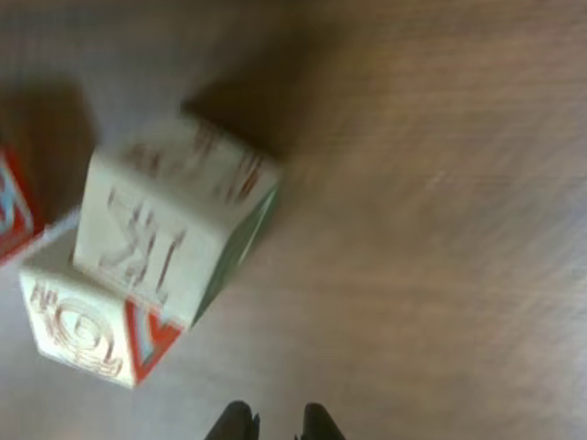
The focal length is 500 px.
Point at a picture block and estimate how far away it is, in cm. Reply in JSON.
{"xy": [178, 202], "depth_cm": 9.2}
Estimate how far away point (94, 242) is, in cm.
10.4
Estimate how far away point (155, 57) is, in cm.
11.2
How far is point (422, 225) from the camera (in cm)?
10.8
